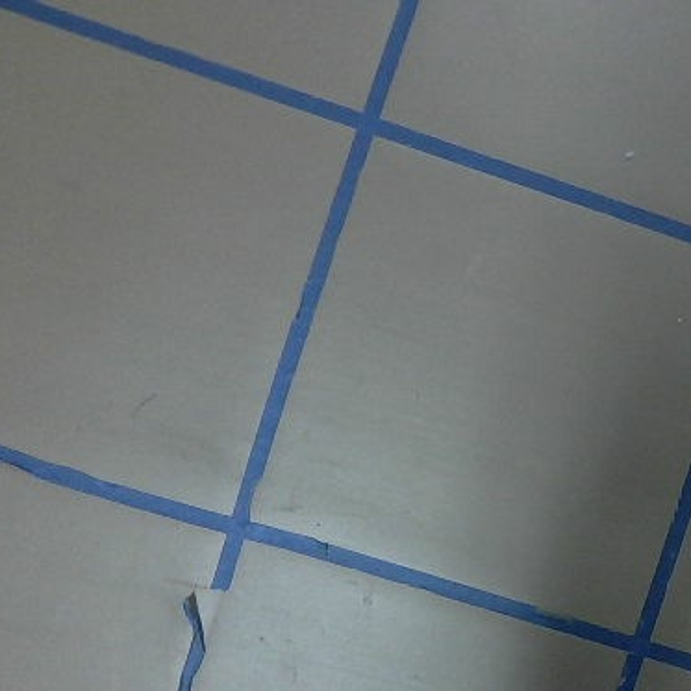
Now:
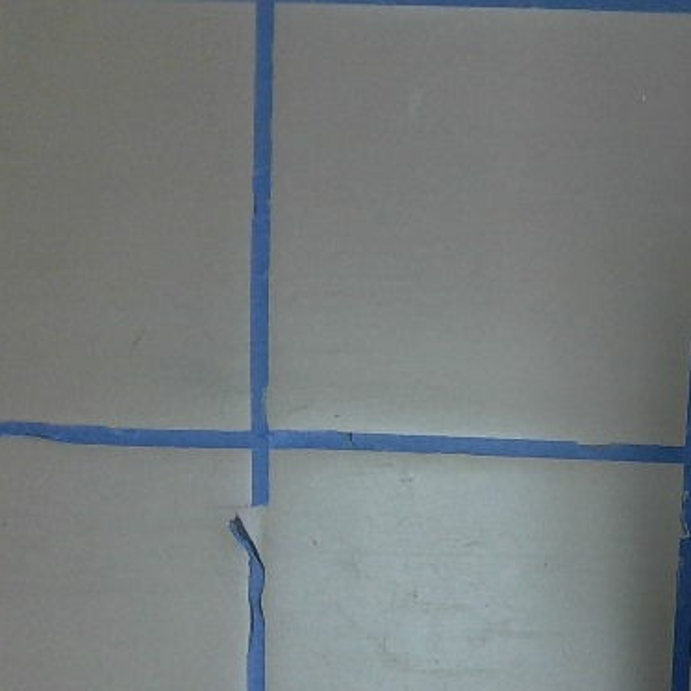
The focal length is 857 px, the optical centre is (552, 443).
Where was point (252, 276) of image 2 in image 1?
[277, 375]
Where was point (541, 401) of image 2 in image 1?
[515, 561]
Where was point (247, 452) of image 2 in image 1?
[221, 536]
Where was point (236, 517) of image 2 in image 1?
[191, 595]
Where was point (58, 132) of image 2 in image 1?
[128, 188]
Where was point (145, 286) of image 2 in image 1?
[169, 354]
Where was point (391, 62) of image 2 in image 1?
[464, 221]
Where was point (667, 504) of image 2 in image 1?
[603, 685]
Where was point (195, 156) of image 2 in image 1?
[255, 250]
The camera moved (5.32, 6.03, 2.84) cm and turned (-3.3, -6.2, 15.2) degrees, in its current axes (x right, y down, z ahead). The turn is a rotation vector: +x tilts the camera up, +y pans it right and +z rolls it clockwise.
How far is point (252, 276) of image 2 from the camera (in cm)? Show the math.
Same point in image 1: (277, 375)
Lens distortion: small
Without the rotation = (277, 375) rotated by (3.3, 6.2, -15.2) degrees = (360, 389)
Disparity in y = 389 - 276 = 113 px
Pixels from centre = 389 - 443 = -54 px
Depth = (focal length * move down - pixels from centre * move ahead) / disparity = (857 * 6.03 - (-54) * 2.84) / 113 = (5167.71 - (-153.36)) / 113 = 5321.07 / 113 = 47.1 cm
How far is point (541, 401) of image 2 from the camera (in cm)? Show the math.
Same point in image 1: (515, 561)
Lens distortion: small
Without the rotation = (515, 561) rotated by (3.3, 6.2, -15.2) degrees = (632, 505)
Disparity in y = 505 - 401 = 104 px
Pixels from centre = 505 - 443 = 62 px
Depth = (focal length * move down - pixels from centre * move ahead) / disparity = (857 * 6.03 - 62 * 2.84) / 104 = (5167.71 - 176.08) / 104 = 4991.63 / 104 = 48.0 cm
